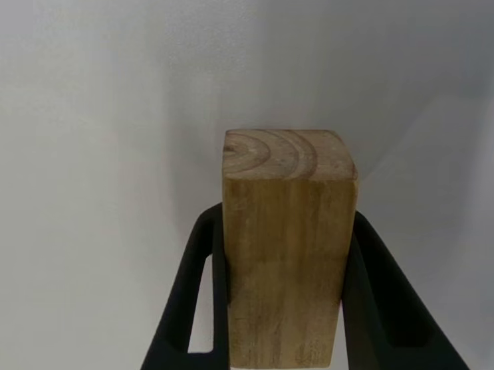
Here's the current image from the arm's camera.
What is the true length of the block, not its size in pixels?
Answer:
68 millimetres.
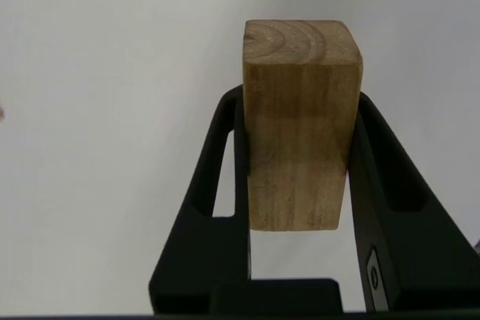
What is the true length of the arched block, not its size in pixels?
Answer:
69 millimetres.
